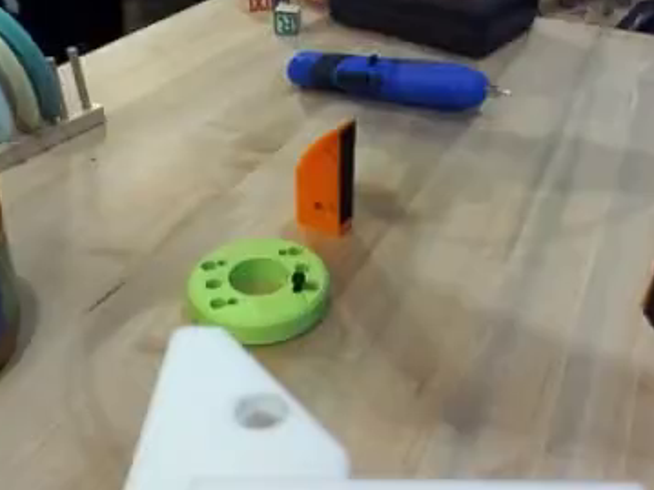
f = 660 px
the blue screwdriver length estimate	235 mm
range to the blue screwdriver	648 mm
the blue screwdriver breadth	43 mm
